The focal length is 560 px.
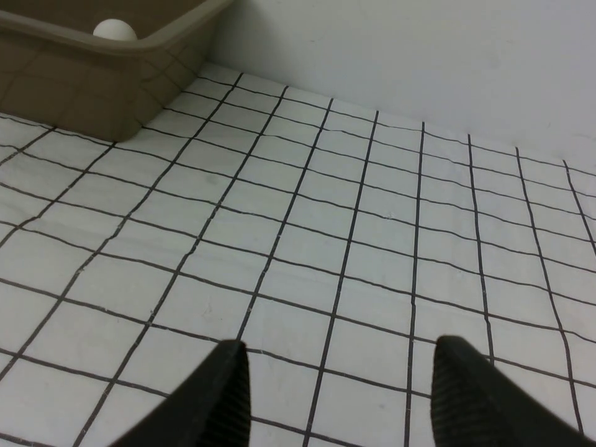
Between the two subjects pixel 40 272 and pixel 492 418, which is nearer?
pixel 492 418

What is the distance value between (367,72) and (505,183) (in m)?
0.177

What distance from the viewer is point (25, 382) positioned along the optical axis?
26.8 centimetres

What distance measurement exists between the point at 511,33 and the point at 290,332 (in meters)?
0.365

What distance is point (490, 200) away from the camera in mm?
474

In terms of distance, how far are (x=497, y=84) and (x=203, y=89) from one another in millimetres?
284

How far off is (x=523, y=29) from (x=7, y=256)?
0.454 m

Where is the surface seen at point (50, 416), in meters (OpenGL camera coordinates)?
(-0.110, -0.086, -0.257)

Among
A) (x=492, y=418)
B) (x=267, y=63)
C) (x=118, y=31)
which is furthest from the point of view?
(x=267, y=63)

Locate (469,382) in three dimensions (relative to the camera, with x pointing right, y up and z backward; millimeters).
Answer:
(28, -26, -92)

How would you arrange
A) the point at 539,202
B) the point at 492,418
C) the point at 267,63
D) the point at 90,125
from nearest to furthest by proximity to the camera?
the point at 492,418 < the point at 90,125 < the point at 539,202 < the point at 267,63

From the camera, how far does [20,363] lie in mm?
276

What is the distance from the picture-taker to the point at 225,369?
100 mm

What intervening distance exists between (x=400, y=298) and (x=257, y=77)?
1.085 feet

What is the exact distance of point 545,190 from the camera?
50.5cm

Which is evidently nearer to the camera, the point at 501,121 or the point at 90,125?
the point at 90,125

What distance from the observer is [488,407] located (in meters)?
0.084

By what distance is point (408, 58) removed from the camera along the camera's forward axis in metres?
0.550

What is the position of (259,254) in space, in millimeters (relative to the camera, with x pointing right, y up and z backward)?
(-25, -20, -368)

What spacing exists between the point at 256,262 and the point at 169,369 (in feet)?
0.323

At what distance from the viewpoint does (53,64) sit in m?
0.401

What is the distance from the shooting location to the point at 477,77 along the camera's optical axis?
21.32 inches

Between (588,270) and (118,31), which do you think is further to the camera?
(118,31)
